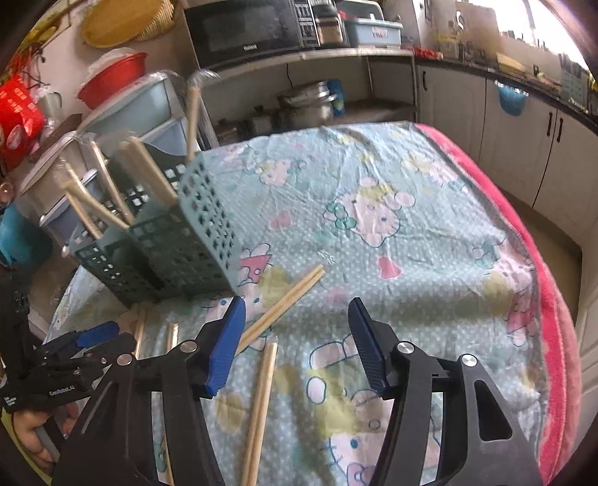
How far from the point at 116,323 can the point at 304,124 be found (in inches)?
35.02

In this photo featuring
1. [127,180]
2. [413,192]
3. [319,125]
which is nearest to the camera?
[127,180]

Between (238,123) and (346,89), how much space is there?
768 millimetres

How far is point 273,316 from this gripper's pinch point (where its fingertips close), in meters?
0.066

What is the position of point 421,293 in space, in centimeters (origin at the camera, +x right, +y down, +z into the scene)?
(10.1, 3.9, 16.4)

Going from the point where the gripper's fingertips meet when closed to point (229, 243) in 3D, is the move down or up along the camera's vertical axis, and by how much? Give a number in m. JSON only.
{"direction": "up", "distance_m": 0.039}

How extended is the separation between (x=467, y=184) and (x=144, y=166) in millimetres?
370

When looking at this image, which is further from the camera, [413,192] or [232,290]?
[413,192]

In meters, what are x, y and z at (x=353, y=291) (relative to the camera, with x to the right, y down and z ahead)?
(0.047, 0.038, 0.185)

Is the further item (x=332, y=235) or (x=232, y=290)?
(x=332, y=235)

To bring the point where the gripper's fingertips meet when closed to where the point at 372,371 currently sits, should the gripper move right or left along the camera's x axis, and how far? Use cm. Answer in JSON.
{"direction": "right", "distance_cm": 2.8}

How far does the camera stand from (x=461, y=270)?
0.559ft

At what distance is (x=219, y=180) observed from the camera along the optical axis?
15.87 inches

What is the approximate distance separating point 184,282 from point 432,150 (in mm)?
438

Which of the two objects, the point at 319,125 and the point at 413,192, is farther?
the point at 319,125

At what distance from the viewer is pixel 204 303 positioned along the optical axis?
8.37 inches

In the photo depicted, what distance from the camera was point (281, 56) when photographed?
0.585 meters

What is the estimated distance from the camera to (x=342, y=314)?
0.173 m

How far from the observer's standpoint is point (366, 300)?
173 millimetres

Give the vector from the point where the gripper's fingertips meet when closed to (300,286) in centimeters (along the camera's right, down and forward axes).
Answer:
(0.2, -0.1, 7.3)

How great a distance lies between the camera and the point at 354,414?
0.398ft

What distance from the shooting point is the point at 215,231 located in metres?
0.198

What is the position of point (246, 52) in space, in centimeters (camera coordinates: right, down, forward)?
(-16.4, -63.2, 54.0)

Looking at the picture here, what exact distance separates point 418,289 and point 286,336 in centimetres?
11.5

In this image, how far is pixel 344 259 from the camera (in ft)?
0.711

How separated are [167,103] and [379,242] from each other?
760mm

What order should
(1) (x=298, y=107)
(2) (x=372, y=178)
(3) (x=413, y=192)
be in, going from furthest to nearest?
(1) (x=298, y=107) > (2) (x=372, y=178) > (3) (x=413, y=192)
